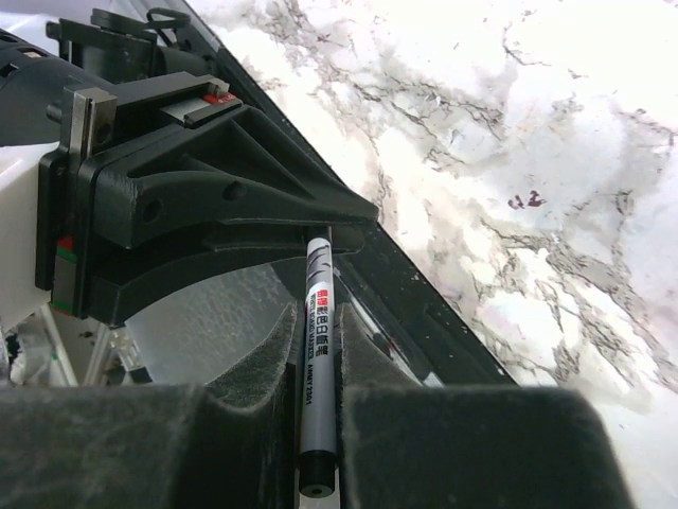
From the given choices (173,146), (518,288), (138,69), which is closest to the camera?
(173,146)

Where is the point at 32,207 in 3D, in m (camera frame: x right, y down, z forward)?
(-0.085, -0.014, 0.113)

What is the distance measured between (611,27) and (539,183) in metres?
0.087

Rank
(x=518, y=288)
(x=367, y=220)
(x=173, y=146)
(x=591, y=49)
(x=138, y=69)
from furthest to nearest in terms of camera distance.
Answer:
(x=138, y=69)
(x=518, y=288)
(x=591, y=49)
(x=367, y=220)
(x=173, y=146)

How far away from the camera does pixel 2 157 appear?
0.342ft

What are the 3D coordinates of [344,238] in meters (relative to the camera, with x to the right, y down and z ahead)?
(0.001, -0.009, 0.201)

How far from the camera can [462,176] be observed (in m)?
0.280

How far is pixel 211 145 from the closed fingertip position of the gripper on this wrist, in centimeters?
7.8

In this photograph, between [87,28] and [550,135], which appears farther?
[87,28]

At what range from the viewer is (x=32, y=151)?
0.359ft

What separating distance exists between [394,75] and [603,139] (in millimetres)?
149

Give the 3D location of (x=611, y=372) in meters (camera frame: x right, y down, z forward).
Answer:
(0.154, 0.066, 0.235)

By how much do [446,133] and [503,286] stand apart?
11.1 cm

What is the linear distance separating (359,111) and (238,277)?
23.4 centimetres

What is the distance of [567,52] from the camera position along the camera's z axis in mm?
230

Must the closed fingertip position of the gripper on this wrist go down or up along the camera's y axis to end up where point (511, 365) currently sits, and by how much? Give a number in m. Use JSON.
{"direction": "down", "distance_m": 0.052}

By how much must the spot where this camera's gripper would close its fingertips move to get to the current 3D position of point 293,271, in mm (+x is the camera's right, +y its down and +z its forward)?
(-41, -6, 254)

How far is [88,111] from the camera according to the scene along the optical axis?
0.107 meters

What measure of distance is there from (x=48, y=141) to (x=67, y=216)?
0.105ft

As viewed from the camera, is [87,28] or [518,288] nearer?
[518,288]

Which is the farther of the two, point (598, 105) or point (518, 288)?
point (518, 288)

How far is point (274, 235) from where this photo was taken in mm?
177

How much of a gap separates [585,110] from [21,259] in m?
0.265

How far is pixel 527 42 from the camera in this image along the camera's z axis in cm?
24.3

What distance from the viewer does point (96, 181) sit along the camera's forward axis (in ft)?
0.362

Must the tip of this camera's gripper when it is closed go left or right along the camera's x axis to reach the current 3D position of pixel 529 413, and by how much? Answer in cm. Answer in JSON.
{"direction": "right", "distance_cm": 2.1}

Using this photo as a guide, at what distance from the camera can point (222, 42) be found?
438mm
